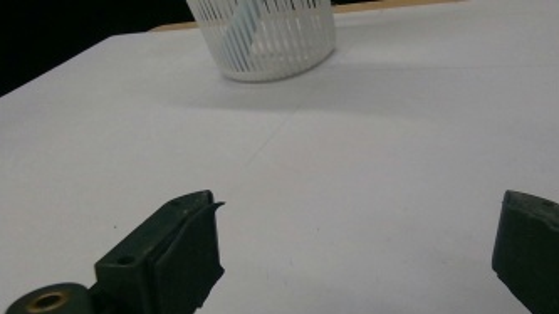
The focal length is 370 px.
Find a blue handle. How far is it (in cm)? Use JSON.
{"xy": [242, 29], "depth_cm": 30.0}
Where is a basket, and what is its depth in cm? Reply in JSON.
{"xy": [266, 37], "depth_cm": 30.4}
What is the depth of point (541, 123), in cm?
20.6
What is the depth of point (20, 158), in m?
0.343
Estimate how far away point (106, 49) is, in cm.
57.7
